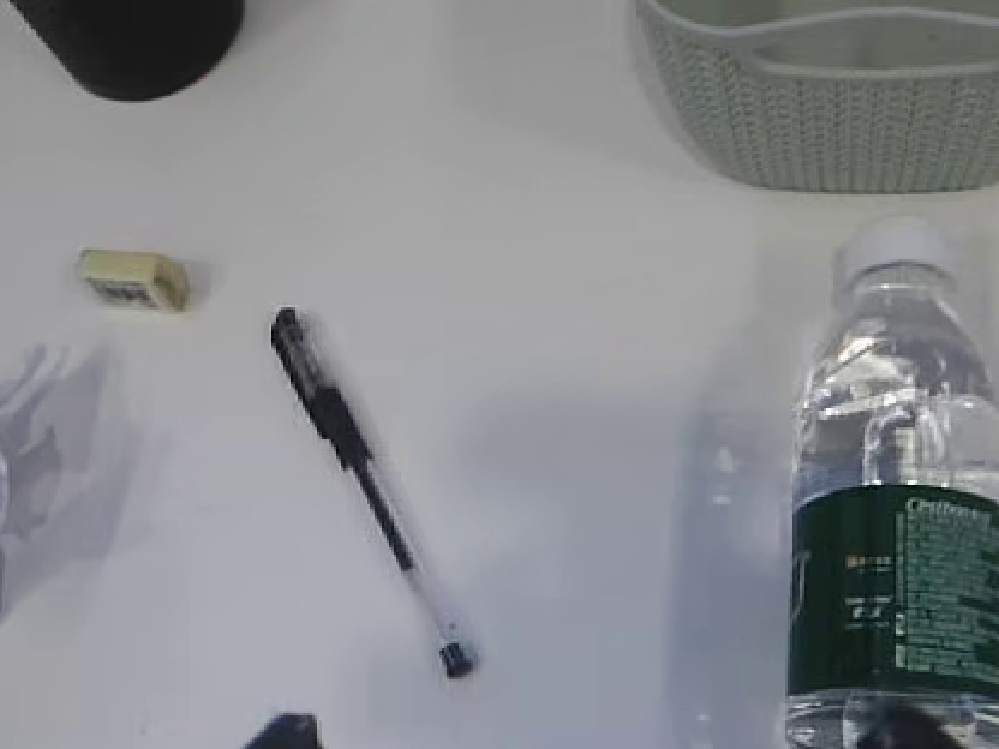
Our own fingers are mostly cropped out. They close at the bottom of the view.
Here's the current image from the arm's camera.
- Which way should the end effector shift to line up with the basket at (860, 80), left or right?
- My answer: right.
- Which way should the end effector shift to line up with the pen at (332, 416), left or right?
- My answer: left.
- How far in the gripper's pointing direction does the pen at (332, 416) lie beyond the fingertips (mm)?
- About 283 mm.
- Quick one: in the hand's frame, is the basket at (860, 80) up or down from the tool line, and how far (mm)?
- Shift 42 mm up.
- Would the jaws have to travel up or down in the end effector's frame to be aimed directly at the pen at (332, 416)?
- Go down.
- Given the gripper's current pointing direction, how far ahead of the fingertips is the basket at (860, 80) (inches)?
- The basket at (860, 80) is 9.9 in ahead.
